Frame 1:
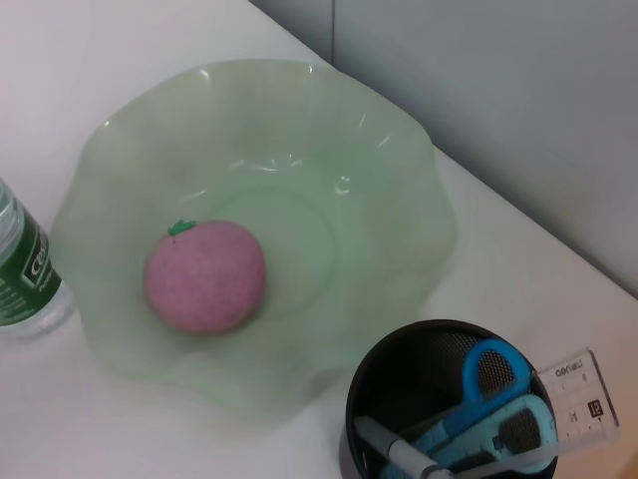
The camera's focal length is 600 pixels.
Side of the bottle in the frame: left.
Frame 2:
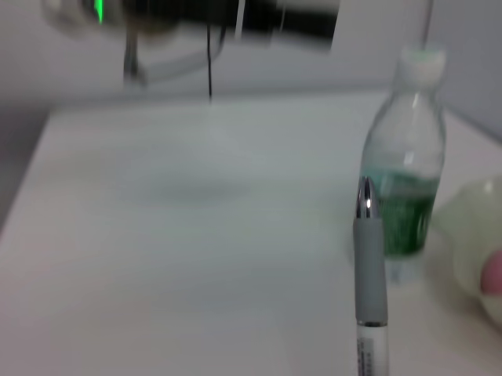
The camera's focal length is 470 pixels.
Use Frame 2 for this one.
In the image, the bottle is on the right.
